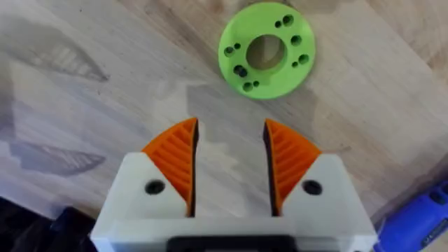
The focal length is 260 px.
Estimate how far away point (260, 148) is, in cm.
30.5
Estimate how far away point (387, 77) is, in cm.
26.5
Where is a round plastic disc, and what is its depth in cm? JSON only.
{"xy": [268, 18], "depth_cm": 22.2}
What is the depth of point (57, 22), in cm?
24.3
